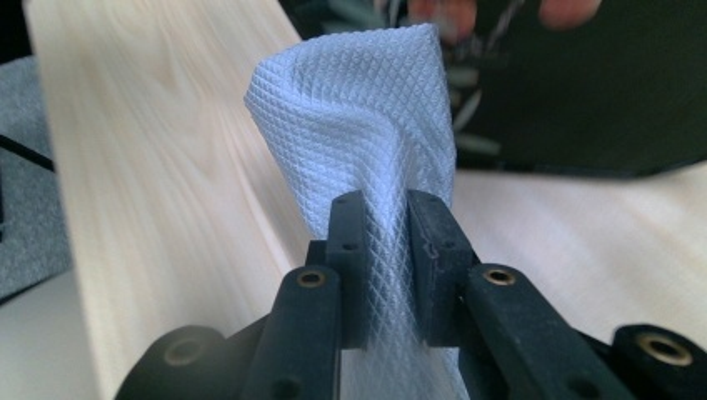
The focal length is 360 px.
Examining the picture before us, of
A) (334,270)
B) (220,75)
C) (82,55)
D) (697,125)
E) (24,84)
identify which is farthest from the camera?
(24,84)

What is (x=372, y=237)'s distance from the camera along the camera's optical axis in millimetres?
91

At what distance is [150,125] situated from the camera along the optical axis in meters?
0.20

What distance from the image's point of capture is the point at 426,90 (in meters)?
0.10

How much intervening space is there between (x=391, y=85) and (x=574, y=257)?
0.344ft

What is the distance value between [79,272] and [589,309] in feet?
0.70

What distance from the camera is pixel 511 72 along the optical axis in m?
0.12

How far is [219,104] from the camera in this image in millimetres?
200

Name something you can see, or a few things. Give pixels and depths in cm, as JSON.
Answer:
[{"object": "pale blue cloth", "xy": [367, 140], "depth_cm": 9.9}]

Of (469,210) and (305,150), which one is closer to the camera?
(305,150)

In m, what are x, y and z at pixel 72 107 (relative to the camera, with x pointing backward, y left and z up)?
(-0.212, 0.165, 0.055)

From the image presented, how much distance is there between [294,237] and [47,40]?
23.7 centimetres

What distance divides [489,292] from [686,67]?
0.10 m

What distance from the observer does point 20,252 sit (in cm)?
93.9

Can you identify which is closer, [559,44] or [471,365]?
[471,365]

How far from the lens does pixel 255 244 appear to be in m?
0.16

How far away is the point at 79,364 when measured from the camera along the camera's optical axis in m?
0.20

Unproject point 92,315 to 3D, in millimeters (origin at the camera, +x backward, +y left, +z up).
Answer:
(-153, 110, -49)
